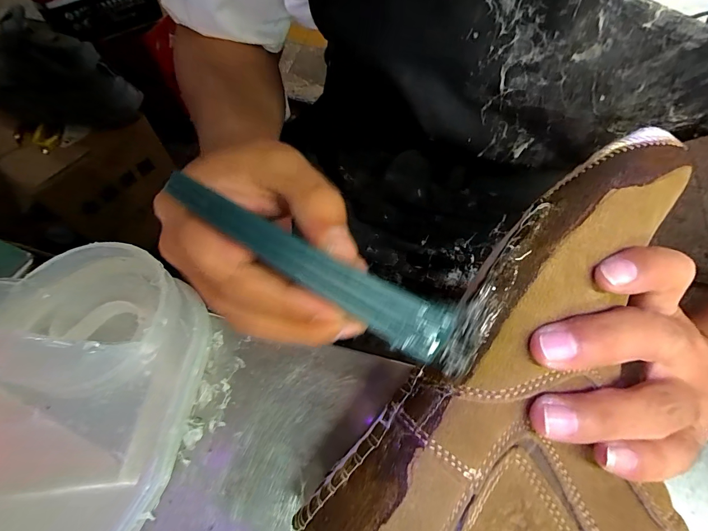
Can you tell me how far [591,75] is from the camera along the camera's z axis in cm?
18.0

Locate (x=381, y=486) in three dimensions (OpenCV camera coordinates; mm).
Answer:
(11, 92, 147)

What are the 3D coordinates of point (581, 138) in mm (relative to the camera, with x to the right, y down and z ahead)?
(142, -79, 222)

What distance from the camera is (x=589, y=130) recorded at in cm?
21.3

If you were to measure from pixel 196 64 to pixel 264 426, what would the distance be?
281 millimetres

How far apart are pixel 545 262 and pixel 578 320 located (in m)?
0.03

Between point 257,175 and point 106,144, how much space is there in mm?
694

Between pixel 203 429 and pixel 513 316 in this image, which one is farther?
pixel 203 429

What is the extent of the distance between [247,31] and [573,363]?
1.088ft

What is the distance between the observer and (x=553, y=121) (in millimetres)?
214

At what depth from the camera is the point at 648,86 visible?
0.18 meters

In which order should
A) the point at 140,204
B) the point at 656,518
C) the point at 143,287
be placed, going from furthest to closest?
the point at 140,204, the point at 143,287, the point at 656,518

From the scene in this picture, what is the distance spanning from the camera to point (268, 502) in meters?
0.22

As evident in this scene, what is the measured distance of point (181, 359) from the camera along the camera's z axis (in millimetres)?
225

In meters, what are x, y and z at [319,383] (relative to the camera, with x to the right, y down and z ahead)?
(-0.024, 0.081, 0.244)

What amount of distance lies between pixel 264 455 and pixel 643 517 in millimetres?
193

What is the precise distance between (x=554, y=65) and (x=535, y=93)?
0.02 meters

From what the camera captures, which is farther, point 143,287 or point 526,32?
point 143,287

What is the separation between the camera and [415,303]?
14.2cm

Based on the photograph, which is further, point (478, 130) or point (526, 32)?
point (478, 130)

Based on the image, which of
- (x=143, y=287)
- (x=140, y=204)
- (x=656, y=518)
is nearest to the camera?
(x=656, y=518)

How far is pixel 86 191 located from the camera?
663 millimetres

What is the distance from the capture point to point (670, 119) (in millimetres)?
192
